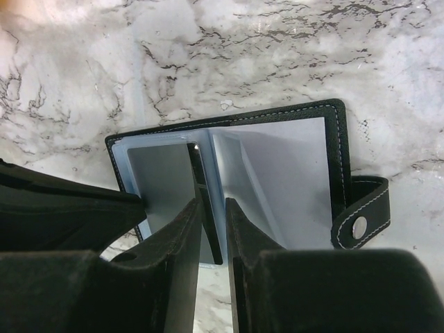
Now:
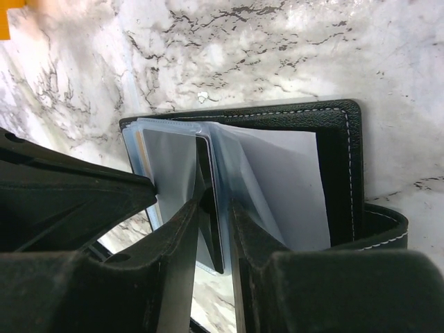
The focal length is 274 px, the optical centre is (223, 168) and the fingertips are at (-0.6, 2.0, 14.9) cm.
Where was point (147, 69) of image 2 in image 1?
[161, 78]
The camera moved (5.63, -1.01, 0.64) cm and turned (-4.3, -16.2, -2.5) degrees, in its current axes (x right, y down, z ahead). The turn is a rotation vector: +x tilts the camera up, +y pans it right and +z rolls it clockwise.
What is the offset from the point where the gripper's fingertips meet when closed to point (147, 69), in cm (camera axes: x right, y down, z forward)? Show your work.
Match in image 1: (161, 78)
Lens distortion: small
With the camera's turn undone = (161, 78) rotated by (4.3, 16.2, 2.5) degrees = (243, 56)
Parallax in x = 243 − 147 = 96 px
Pixels from centre = 243 − 223 = 20 px
Depth = (focal length × move right − pixels from centre × move ahead) / parallax = (274 × 5.63 − 20 × 0.64) / 96 = (1542.62 − 12.8) / 96 = 1529.82 / 96 = 15.9 cm
Right of the camera = (x − centre x) × depth / focal length = (147 − 223) × 15.9 / 274 = -4.4 cm
Down from the camera = (y − centre y) × depth / focal length = (69 − 168) × 15.9 / 274 = -5.7 cm
From the fingertips = (right, down, depth) − fingertips = (-4.4, -5.7, 15.9) − (-0.6, 2.0, 14.9) = (-3.8, -7.7, 1.0) cm
If I closed now, would that point be between the fingertips? no
